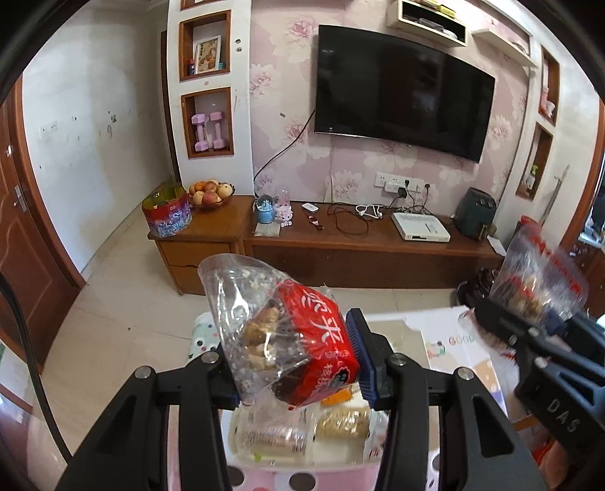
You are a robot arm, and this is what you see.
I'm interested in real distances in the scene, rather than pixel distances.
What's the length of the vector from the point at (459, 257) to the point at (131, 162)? 294.6cm
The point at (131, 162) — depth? 179.0cm
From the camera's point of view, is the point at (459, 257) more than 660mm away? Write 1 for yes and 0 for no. 1
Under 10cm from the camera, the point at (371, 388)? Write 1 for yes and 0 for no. 1
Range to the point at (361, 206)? 143.3cm
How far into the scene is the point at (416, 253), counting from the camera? 117.2cm
